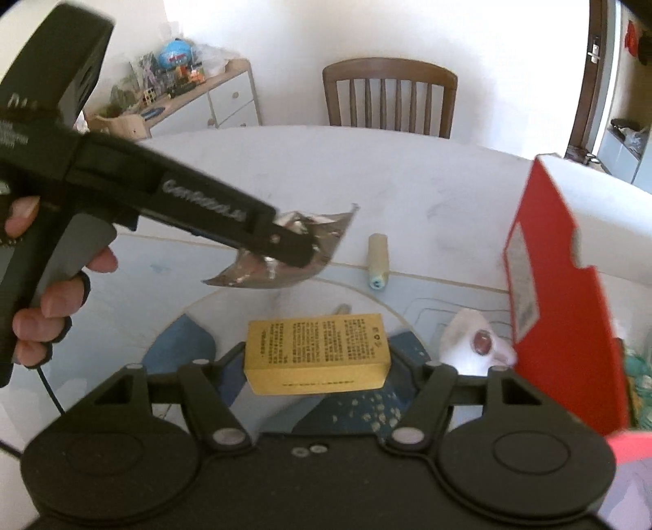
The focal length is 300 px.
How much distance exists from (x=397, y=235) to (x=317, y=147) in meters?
0.211

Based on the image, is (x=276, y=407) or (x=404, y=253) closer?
(x=276, y=407)

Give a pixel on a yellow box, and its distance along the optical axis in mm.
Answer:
[316,347], 111 mm

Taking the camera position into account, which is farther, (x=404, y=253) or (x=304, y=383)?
(x=404, y=253)

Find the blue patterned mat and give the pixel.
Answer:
(183, 338)

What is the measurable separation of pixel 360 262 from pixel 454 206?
0.436 ft

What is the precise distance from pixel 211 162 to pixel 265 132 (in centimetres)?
11.0

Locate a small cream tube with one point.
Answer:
(377,261)

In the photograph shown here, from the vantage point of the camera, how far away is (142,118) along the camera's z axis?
0.540 meters

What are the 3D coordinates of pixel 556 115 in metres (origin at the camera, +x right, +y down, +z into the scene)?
(0.837, -0.566, 0.707)

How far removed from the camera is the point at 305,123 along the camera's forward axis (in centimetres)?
105.2

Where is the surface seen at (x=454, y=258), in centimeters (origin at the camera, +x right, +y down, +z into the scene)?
(12.3, -1.7, 25.6)

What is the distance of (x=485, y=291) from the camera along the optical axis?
22.9cm

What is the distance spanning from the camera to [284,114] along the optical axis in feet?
3.406

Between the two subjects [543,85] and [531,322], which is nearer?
[531,322]

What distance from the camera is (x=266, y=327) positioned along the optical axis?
118mm

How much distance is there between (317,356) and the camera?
10.8 centimetres

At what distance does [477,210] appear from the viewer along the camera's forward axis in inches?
11.68

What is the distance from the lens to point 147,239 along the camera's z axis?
31.7cm

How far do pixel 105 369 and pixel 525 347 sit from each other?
342 millimetres
